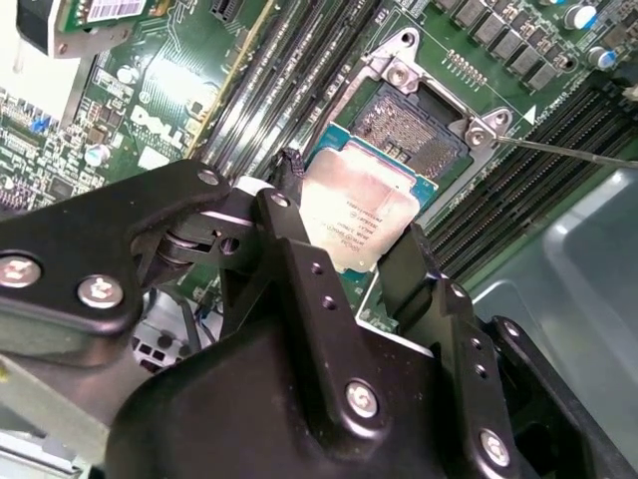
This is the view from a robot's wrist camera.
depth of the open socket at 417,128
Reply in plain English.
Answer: In camera coordinates, the open socket at 417,128 has a depth of 18.1 cm.
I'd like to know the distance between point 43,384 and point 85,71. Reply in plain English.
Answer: A straight line from point 43,384 to point 85,71 would be 16.3 cm long.
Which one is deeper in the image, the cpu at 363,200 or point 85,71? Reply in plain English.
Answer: Ranking point 85,71 and the cpu at 363,200 by depth, the farther comes out as point 85,71.
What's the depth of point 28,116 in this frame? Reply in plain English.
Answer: Point 28,116 sits 19.0 cm from the camera.
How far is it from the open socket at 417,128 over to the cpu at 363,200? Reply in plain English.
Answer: Between the open socket at 417,128 and the cpu at 363,200, the distance is 6.3 cm.
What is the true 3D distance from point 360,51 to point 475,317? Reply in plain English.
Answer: The estimated distance from point 475,317 to point 360,51 is 11.8 cm.
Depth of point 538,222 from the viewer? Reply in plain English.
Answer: The camera sees point 538,222 at a depth of 20.4 cm.
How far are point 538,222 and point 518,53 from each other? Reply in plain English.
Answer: From point 538,222 to point 518,53 it is 8.7 cm.
